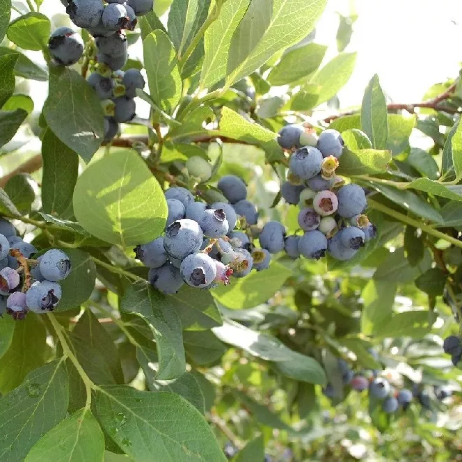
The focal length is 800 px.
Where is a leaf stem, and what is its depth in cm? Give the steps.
Location: (73, 359)
Edge pixels: (51, 314), (90, 405)
Size in pixels = sqrt((90 - 51)**2 + (405 - 314)**2) = 99 px
Physical size ~ 4.2 cm
Depth = focal length * physical size / size in pixels = 800 * 4.2 / 99 = 33.9 cm
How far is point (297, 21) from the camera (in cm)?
30.4
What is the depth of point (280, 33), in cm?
30.8
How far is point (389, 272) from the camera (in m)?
0.452
